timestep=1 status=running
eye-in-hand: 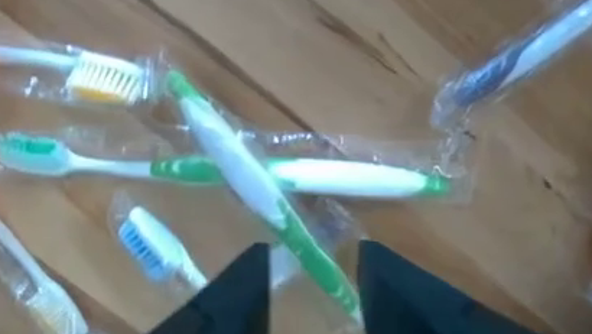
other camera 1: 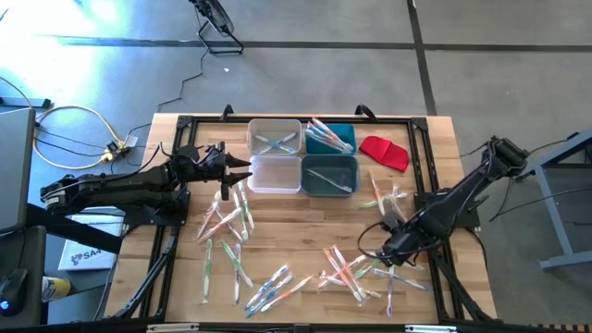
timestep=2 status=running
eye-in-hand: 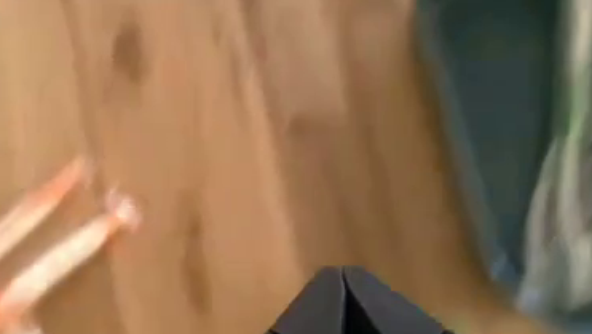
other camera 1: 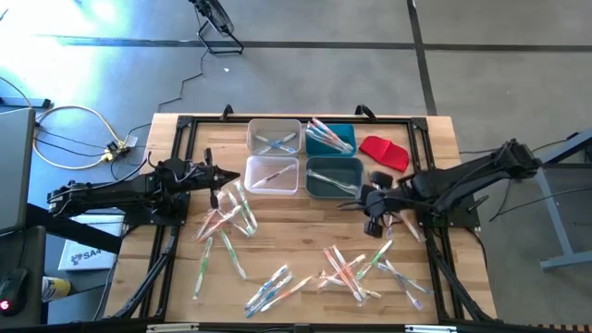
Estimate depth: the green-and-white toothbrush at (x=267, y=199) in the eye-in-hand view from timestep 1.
Approximately 179 millimetres.
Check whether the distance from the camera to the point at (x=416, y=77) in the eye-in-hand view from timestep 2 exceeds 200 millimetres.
yes
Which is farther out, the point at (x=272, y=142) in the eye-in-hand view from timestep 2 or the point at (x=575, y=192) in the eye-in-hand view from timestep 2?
The farther one is the point at (x=272, y=142) in the eye-in-hand view from timestep 2.
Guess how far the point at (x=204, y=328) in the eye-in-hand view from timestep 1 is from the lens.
Roughly 64 millimetres from the viewpoint.
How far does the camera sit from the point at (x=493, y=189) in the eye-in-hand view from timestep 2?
That's 258 millimetres.
